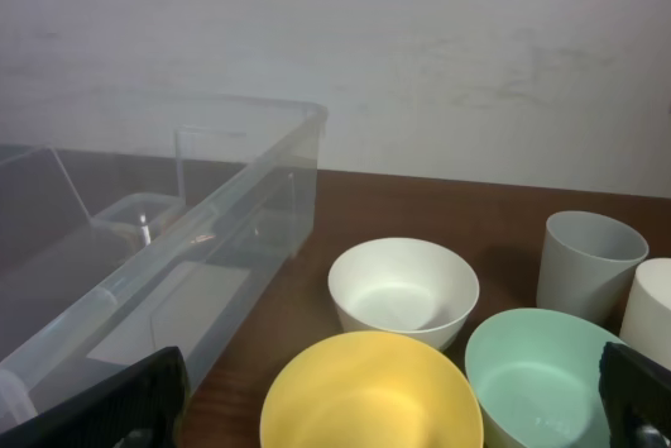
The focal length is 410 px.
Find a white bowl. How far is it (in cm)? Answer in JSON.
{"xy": [403, 284], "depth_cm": 38.0}
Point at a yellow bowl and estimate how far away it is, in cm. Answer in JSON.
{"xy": [369, 391], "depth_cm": 27.9}
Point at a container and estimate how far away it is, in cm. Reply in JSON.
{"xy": [151, 184], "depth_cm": 49.1}
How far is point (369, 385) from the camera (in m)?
0.279
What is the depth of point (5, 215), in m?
0.353
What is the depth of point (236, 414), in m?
0.266
